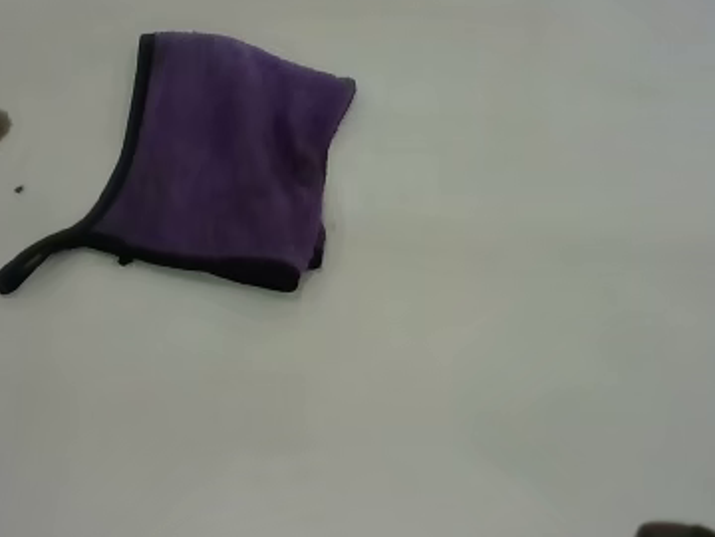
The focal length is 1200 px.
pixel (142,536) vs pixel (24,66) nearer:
Pixel (142,536).
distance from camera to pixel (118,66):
60.8 cm.
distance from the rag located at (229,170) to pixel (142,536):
17.5 cm.
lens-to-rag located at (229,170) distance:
56.3 cm.
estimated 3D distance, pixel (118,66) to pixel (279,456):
22.8 cm.
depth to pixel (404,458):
49.8 cm.
